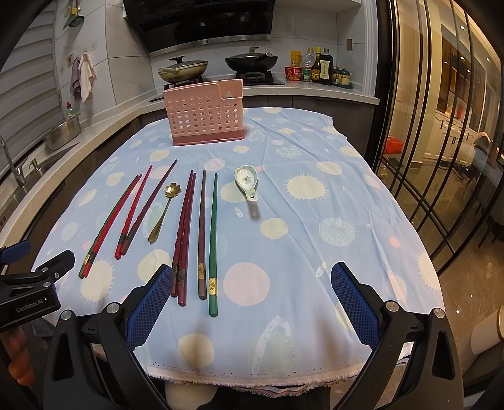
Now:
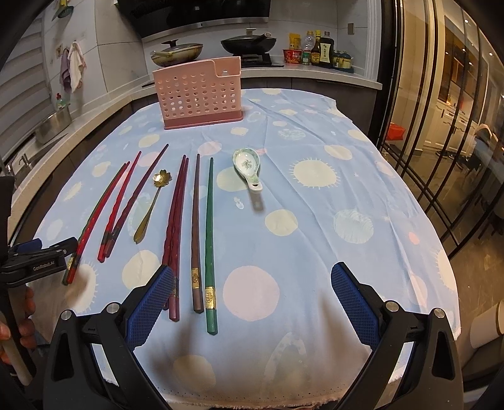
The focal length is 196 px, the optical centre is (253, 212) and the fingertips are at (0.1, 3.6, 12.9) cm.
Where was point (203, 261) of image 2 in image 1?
[208, 257]
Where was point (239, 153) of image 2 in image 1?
[240, 170]
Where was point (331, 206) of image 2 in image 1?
[318, 215]
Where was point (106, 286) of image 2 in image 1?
[122, 278]
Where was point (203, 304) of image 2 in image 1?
[206, 292]
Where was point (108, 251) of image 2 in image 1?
[125, 250]
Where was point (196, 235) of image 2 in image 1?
[202, 237]
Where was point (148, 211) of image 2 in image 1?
[161, 217]
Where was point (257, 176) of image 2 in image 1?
[255, 190]
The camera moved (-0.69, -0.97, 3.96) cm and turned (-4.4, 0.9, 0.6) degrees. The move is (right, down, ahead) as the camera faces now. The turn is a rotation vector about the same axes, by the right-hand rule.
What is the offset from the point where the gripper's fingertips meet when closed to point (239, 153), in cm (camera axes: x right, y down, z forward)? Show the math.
Same point in image 1: (240, 170)
Lens distortion: small
Corrected for the turn = (240, 170) rotated by (4.4, -0.9, -0.6) degrees = (236, 154)
Shift in x = 236 - 239 = -3 px, too small to triangulate
Depth by eye ~ 27.5 cm
Right of the camera ~ -2.0 cm
Down from the camera ~ -8.5 cm
Offset = (right, down, depth) - fingertips = (-2.0, -8.5, 27.5) - (0.1, 3.6, 12.9) = (-2.1, -12.1, 14.6) cm
Would closing now pinch that exact spot? no
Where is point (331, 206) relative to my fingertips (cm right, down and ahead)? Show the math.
Same point in image 1: (318, 215)
Lens distortion: too large to triangulate
Depth by eye ~ 21.4 cm
Right of the camera ~ 9.0 cm
Down from the camera ~ -0.7 cm
Offset = (right, down, depth) - fingertips = (9.0, -0.7, 21.4) - (0.1, 3.6, 12.9) = (8.9, -4.3, 8.5) cm
Would closing now pinch that exact spot? no
